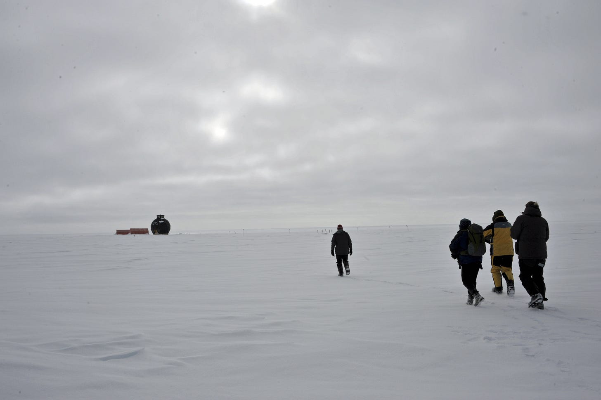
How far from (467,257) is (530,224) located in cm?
130

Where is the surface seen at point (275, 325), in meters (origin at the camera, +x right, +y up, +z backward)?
(-0.39, -1.93, -6.01)

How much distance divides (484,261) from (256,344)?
15426 mm

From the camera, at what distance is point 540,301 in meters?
6.91

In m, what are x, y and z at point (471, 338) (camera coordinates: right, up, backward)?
(2.30, -1.86, -5.25)

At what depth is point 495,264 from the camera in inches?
351

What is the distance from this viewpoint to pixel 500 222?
29.1 ft

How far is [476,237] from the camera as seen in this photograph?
775 cm

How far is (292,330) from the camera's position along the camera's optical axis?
5.67 meters

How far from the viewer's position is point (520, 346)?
16.0 ft

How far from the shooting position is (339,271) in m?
13.4

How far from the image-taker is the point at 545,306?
7.30 m

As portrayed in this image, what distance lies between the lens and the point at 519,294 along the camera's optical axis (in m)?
8.80

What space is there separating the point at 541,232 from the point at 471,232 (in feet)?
3.97

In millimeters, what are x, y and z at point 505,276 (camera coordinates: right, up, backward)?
(4578, -1702, -8695)
